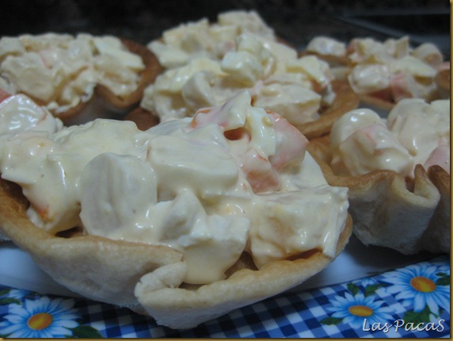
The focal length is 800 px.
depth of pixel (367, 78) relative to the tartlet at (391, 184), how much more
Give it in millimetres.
76
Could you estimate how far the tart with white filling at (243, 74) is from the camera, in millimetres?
265
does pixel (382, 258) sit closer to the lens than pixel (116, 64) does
yes
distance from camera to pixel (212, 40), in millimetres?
329
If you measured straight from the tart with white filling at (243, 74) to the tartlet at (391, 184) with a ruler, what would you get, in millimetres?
68
